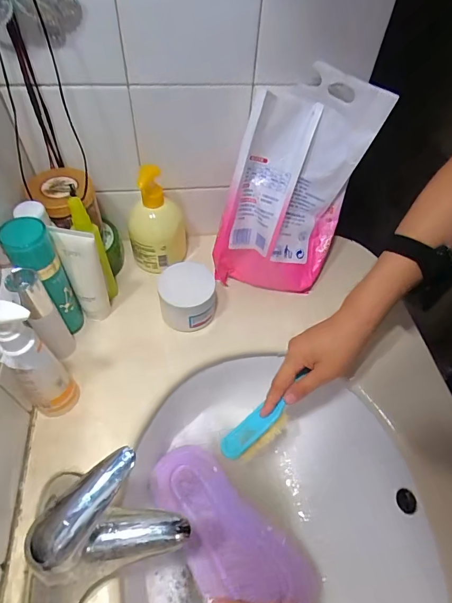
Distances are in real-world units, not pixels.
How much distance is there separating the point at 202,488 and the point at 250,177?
415 millimetres

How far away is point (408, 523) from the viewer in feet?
1.59

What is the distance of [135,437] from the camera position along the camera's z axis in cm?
45.8

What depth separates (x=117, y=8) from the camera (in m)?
0.30

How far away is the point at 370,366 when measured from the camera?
52.8 cm

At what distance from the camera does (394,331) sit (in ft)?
1.87

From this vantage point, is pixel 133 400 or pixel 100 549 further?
pixel 133 400

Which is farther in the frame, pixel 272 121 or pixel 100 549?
pixel 272 121

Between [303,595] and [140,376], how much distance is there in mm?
314

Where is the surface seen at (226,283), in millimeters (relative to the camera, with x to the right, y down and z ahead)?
(0, -29, 597)

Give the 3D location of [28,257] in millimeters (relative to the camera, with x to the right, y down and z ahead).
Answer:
(-209, -46, 402)

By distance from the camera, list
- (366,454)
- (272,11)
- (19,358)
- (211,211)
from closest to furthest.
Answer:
(19,358) < (272,11) < (366,454) < (211,211)

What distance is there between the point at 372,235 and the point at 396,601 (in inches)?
25.46

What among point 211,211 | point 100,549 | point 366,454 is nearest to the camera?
point 100,549

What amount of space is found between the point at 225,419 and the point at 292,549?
0.19 meters

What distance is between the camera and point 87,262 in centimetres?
46.0

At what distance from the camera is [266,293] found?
600mm

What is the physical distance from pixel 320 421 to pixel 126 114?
0.50 metres

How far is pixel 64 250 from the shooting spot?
0.45m

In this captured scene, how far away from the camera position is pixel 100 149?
19.17 inches

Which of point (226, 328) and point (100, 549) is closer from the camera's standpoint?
point (100, 549)

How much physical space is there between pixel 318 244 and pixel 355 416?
0.869ft

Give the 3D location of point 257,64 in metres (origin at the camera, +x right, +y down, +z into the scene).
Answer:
(0.038, -0.284, 0.455)
